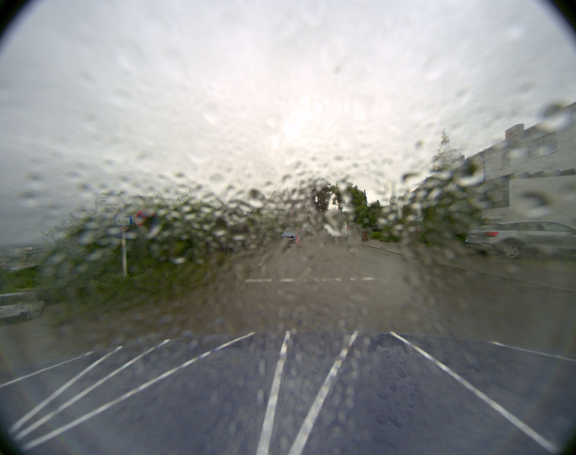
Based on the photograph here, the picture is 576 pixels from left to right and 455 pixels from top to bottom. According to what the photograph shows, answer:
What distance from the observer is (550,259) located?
8.12m

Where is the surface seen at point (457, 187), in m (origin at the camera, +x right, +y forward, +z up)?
(13.90, 16.71, 3.48)

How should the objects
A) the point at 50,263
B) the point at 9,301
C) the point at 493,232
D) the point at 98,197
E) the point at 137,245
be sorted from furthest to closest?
the point at 9,301 → the point at 493,232 → the point at 137,245 → the point at 98,197 → the point at 50,263

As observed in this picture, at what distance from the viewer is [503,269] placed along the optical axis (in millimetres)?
6712

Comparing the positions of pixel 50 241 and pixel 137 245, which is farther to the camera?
pixel 137 245

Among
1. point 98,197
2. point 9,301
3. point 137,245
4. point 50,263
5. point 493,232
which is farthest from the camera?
point 9,301

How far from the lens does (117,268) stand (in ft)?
18.3

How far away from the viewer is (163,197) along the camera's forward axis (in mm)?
71982

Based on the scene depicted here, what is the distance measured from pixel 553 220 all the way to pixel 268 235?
58.3ft

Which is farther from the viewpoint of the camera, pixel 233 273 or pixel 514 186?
pixel 514 186

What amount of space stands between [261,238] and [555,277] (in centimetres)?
1475

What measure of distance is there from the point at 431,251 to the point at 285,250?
8379 mm

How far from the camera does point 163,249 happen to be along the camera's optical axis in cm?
732

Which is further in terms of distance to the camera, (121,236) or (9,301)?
(9,301)

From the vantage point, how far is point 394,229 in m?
16.3

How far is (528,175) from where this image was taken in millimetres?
13990

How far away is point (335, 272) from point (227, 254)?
4.93 metres

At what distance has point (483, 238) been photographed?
8162 mm

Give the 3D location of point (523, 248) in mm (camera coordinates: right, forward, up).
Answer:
(8813, 7606, -701)

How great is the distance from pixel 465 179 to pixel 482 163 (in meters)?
2.86

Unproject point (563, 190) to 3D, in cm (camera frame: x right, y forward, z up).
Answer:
(1553, 1143, 223)

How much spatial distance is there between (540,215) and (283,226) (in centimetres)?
2286

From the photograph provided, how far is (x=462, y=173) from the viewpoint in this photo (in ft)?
60.0
